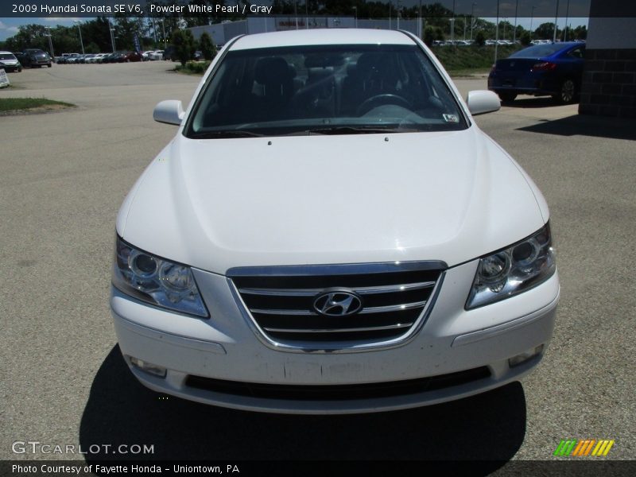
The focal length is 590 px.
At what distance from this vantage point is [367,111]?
3.46 metres

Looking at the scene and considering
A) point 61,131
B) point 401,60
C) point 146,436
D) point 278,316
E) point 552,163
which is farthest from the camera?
point 61,131

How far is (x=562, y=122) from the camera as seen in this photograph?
11.4 m

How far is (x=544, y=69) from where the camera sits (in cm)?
1405

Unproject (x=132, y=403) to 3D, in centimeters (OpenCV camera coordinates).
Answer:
(-88, 78, 277)

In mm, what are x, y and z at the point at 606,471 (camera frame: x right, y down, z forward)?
(1117, 902, 2270)

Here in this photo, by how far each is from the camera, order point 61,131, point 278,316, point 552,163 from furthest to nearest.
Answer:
1. point 61,131
2. point 552,163
3. point 278,316

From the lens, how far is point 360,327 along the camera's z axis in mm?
2064

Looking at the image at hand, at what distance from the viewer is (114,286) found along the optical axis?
2391 millimetres

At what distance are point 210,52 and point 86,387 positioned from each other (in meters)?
48.2

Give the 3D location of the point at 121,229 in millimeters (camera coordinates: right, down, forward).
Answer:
(-819, -38, 2443)

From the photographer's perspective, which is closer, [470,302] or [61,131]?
[470,302]

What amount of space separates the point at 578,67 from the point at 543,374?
1375 centimetres

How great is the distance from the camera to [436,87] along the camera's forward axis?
3.63 meters

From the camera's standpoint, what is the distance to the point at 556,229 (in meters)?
5.07

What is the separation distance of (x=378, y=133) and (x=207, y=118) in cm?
103

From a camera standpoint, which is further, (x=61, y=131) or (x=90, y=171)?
(x=61, y=131)

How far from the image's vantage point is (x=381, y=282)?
205 centimetres

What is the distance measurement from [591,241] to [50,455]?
164 inches

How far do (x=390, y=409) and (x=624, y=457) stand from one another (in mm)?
1000

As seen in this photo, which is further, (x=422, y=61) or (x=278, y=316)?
(x=422, y=61)

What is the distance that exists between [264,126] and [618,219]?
363 centimetres

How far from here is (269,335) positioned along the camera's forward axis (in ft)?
6.82
